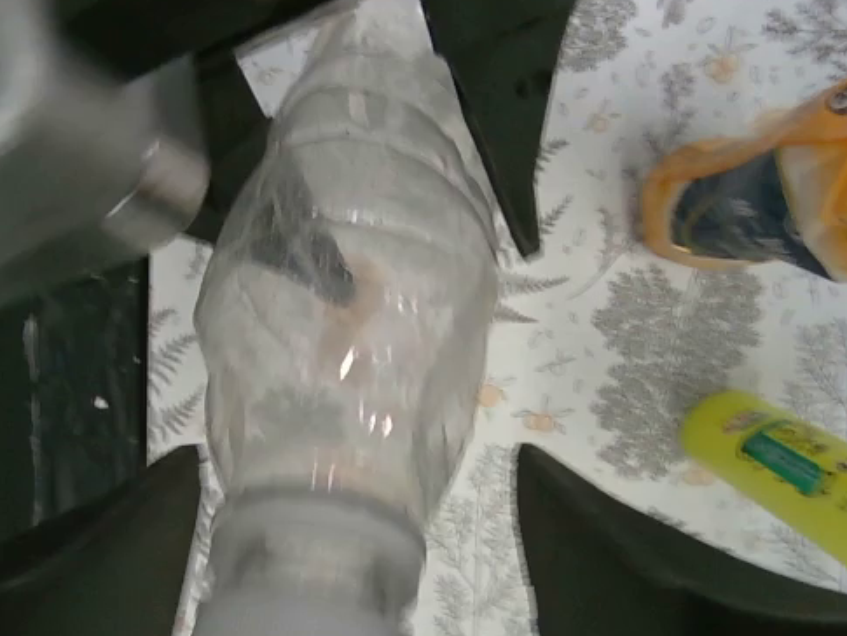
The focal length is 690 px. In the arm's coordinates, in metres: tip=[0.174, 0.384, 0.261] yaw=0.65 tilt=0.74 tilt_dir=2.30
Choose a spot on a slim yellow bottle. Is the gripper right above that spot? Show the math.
Slim yellow bottle: at (839, 495)
Spot straight below the gripper: (357, 461)
Error right in the image ≈ 0.170 m
Error up in the image ≈ -0.040 m
Image right, in the arm's axes = (cos(yaw), sin(yaw)) = (cos(0.65), sin(0.65)) = (0.796, 0.605)
Image up, in the arm's axes = (-sin(yaw), cos(yaw)) = (-0.605, 0.796)
Move = error right * image right + error up * image up = 0.170 * (0.796, 0.605) + (-0.040) * (-0.605, 0.796) = (0.160, 0.071) m
New position = tip + move = (0.174, 0.384) + (0.160, 0.071) = (0.334, 0.455) m
Distance to move = sqrt(0.160^2 + 0.071^2) = 0.175 m
Lined up (within 0.02 m)? 0.175 >= 0.02, so no
